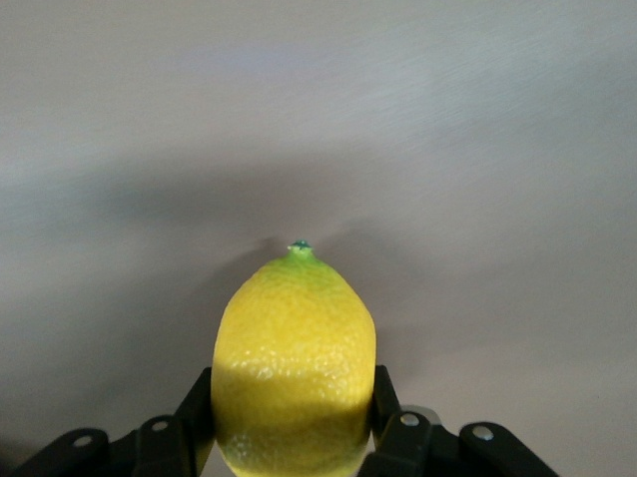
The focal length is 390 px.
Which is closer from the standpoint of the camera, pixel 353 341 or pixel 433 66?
pixel 353 341

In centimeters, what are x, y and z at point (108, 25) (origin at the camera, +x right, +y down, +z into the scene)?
(-8.6, -8.7, 15.7)

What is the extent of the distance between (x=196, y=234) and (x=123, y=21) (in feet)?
0.301

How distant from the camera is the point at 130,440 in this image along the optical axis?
11.2 cm

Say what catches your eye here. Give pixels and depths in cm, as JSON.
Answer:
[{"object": "lemon", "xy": [295, 368], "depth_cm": 11.6}]

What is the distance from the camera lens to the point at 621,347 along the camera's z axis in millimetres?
193

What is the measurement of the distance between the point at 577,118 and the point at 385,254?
0.339ft

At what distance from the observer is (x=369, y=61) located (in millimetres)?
161

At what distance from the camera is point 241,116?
6.51 inches

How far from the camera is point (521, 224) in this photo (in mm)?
178

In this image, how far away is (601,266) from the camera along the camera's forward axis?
0.183m

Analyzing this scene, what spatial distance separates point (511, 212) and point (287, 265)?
0.109 m

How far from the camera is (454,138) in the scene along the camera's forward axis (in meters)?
0.169

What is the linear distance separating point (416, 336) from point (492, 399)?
2.20 inches

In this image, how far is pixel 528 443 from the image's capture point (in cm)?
20.5

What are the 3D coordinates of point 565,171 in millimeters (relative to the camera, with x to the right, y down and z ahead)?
(112, -30, 173)

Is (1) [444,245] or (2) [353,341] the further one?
(1) [444,245]

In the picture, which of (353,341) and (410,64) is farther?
(410,64)
